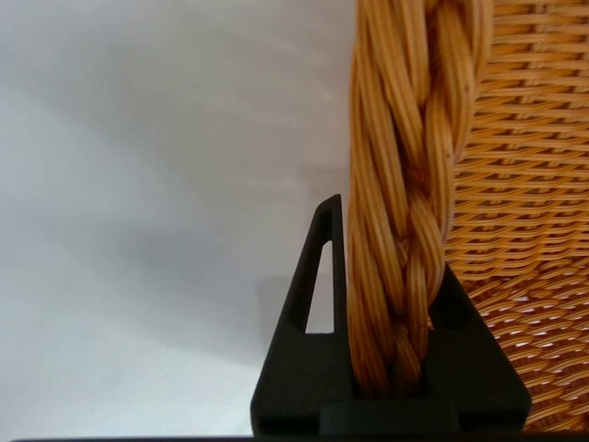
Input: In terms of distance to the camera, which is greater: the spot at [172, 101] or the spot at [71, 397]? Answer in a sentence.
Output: As for the spot at [172, 101] and the spot at [71, 397], the farther away is the spot at [71, 397].
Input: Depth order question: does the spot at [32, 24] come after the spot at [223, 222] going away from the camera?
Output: No
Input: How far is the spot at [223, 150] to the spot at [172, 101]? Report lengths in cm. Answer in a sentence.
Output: From the spot at [223, 150] to the spot at [172, 101] it is 2.2 cm.
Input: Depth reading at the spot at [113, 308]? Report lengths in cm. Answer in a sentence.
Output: The estimated depth of the spot at [113, 308] from the camera is 15.8 cm.
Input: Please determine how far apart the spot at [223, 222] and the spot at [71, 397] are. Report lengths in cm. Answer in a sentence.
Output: Between the spot at [223, 222] and the spot at [71, 397], the distance is 10.0 cm.
